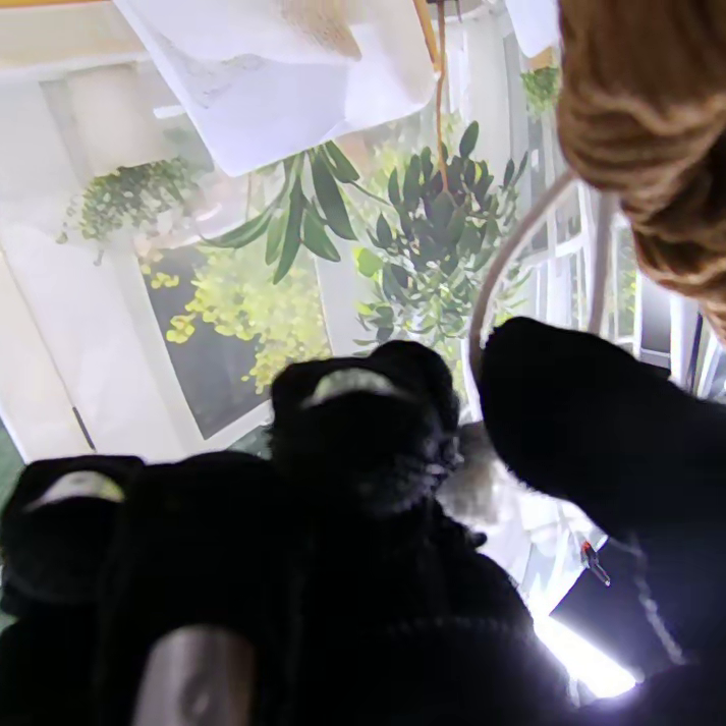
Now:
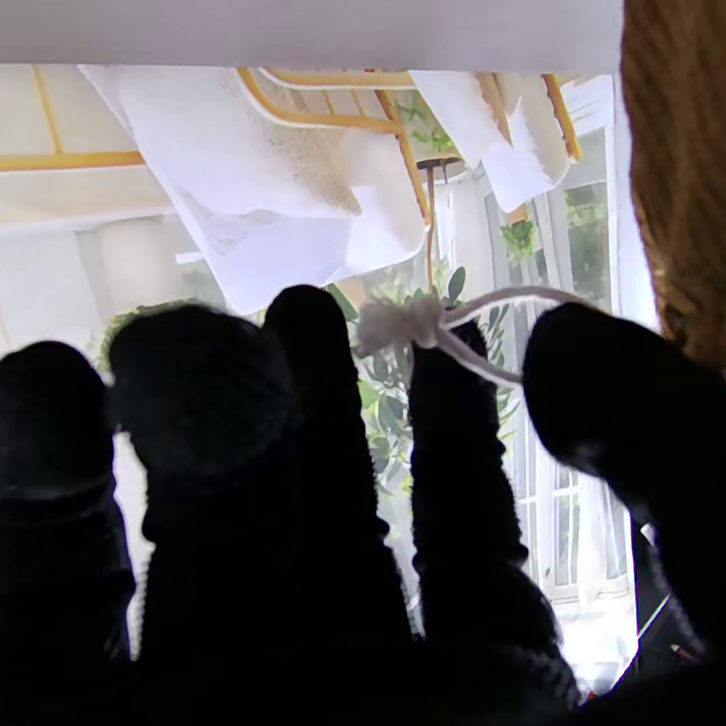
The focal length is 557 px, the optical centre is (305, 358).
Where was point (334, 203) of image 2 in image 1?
[330, 45]
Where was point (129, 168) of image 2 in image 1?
[94, 5]
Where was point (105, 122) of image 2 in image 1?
out of view
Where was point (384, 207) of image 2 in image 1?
[388, 50]
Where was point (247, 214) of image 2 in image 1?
[232, 59]
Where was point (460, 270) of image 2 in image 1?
[473, 125]
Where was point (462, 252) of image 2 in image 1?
[476, 103]
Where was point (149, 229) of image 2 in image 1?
[122, 79]
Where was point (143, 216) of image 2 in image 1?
[114, 63]
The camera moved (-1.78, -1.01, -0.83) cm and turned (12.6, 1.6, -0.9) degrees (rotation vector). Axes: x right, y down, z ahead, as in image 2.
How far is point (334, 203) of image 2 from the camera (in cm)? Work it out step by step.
Match in image 1: (330, 45)
Lens distortion: small
Corrected for the turn = (330, 45) rotated by (-12.6, -1.6, 0.9) degrees = (316, 191)
Parallax in x = 316 - 334 = -18 px
Pixels from centre = 316 - 305 = 11 px
Depth = (focal length · move right - pixels from centre · move ahead) / parallax = (557 · (-1.78) - 11 · (-0.83)) / (-18) = (-991.46 - (-9.13)) / (-18) = -982.33 / (-18) = 54.6 cm
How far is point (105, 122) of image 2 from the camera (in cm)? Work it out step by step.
Match in image 1: out of view, so can't triangulate
Estimated depth ≈ 41.3 cm
